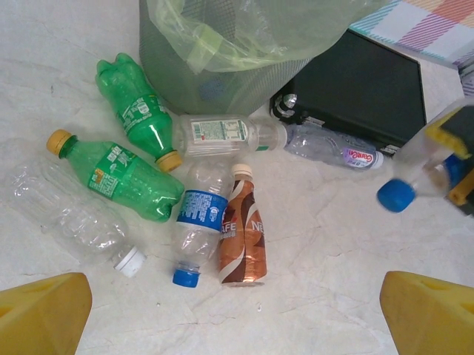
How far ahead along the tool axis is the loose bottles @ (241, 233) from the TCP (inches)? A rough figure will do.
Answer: 9 inches
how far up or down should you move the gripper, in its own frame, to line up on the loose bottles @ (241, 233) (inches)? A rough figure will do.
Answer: 6 inches down
